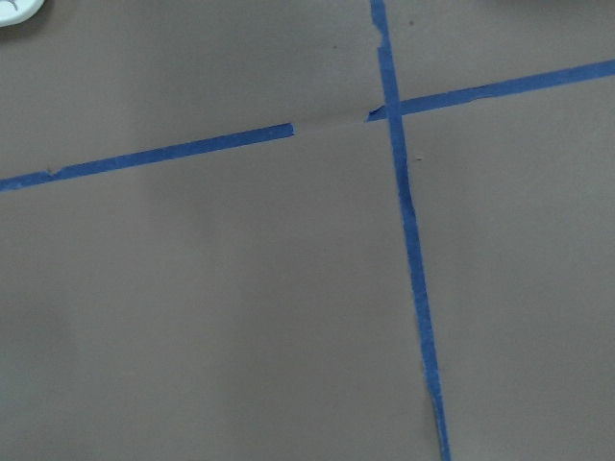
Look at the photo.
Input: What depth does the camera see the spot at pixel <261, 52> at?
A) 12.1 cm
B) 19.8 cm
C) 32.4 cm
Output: C
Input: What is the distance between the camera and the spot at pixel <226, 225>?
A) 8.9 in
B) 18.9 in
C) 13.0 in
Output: C
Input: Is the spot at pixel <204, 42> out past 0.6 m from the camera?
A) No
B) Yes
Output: A
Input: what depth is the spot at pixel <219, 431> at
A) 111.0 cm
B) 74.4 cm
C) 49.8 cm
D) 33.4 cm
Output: D
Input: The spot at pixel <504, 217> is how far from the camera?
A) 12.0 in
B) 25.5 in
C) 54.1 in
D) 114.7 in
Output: A
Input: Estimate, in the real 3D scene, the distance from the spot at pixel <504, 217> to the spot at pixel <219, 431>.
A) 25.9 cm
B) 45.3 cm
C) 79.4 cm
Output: A
